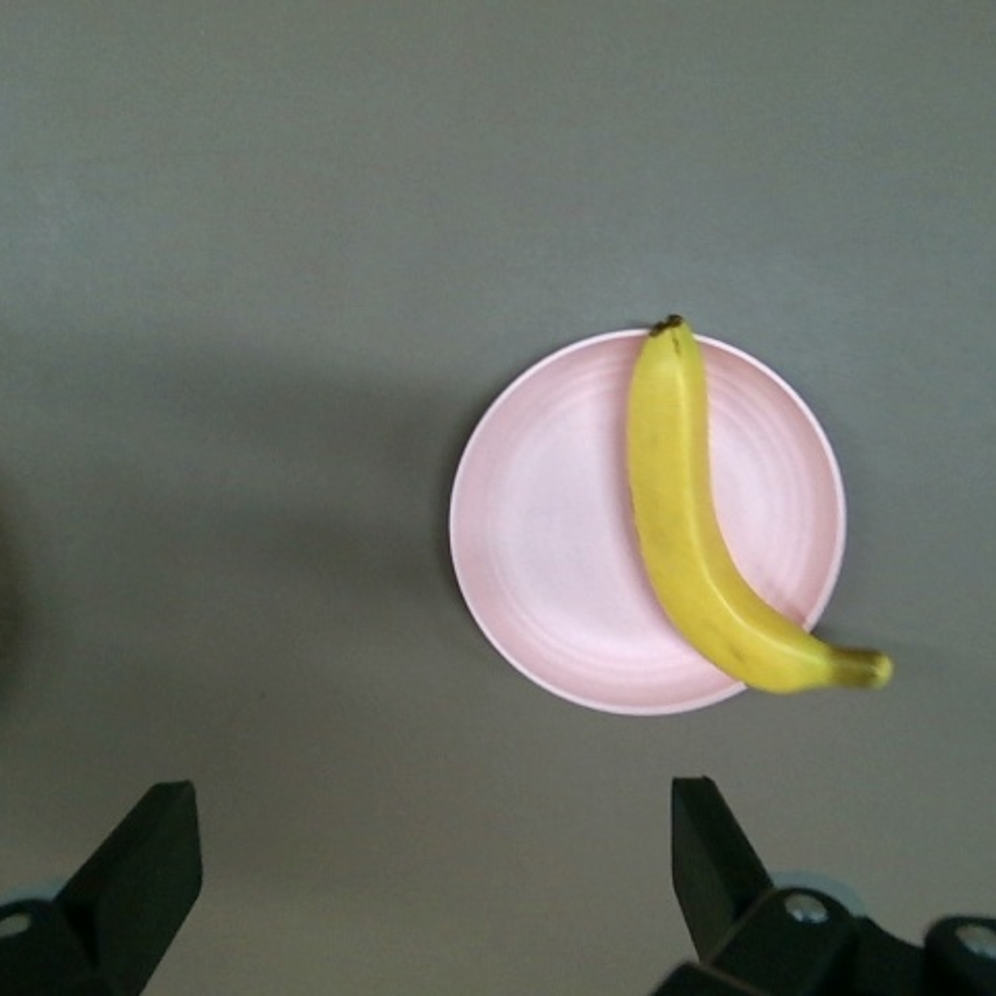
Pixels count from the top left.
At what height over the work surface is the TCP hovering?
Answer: 0.273 metres
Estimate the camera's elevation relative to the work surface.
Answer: 0.425 metres
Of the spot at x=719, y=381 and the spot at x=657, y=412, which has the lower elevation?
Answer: The spot at x=719, y=381
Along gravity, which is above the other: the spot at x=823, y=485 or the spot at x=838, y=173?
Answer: The spot at x=823, y=485
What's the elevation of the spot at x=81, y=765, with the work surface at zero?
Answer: 0.000 metres
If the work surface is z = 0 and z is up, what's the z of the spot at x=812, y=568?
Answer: 0.019 metres
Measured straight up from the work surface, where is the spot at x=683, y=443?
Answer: 0.043 metres
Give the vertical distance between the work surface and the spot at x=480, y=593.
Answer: 0.018 metres
